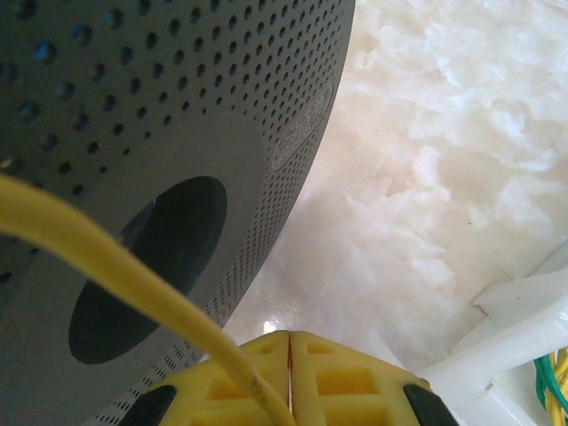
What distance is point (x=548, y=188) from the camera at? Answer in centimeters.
That's 19.3 cm.
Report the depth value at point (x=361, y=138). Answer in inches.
8.2 in.
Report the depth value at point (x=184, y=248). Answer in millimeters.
Point (x=184, y=248) sits about 101 mm away.
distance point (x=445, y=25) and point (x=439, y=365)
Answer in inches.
About 8.3 in apart.
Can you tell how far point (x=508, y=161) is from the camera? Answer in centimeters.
Point (x=508, y=161) sits about 19.9 cm away.
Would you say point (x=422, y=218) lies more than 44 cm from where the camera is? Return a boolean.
False
